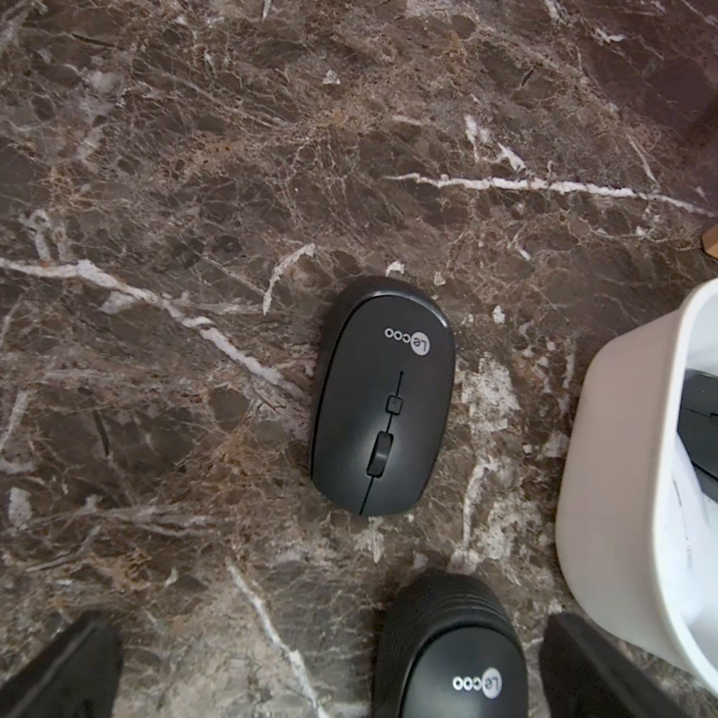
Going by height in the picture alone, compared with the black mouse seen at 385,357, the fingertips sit lower.
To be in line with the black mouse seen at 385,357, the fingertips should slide 2.2 centimetres to the right.
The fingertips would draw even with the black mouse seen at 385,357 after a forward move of 11.0 centimetres.
